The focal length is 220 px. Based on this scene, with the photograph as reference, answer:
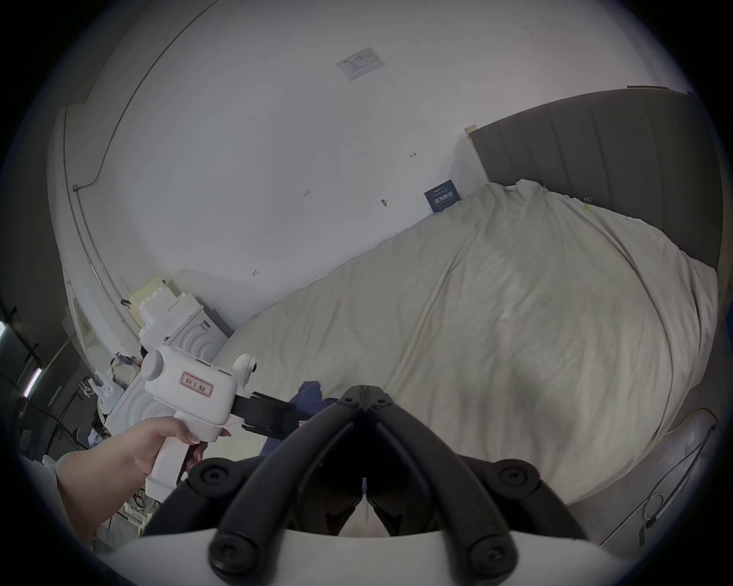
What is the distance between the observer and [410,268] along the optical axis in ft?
2.197

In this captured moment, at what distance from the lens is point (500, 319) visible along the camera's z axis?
13.09 inches

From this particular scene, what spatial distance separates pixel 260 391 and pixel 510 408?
0.638 metres

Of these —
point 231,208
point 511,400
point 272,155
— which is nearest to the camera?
point 511,400

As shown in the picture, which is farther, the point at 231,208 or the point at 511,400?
the point at 231,208

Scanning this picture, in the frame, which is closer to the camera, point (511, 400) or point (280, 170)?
point (511, 400)

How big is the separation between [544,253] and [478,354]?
0.275 metres

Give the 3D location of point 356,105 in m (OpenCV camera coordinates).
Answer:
(-0.055, -0.997, 0.863)

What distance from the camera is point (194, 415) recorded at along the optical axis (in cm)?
15.8

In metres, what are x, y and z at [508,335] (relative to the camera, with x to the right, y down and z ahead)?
(0.231, 0.069, 0.301)

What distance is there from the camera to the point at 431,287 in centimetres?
52.2

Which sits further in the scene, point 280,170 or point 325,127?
point 280,170

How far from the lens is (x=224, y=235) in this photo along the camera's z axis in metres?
1.252

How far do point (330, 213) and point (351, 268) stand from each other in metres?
0.373

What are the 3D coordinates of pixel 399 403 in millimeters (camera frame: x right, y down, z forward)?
(55, 181, 326)

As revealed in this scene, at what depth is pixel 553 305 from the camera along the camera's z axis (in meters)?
0.274

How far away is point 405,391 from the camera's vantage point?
1.109ft

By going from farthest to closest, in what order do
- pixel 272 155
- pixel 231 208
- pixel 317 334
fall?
pixel 231 208
pixel 272 155
pixel 317 334

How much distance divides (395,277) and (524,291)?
0.403 m

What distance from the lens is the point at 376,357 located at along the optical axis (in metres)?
0.443

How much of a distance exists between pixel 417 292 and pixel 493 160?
0.763 metres

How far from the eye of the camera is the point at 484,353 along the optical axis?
306mm

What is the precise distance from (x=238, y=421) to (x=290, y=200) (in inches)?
47.34
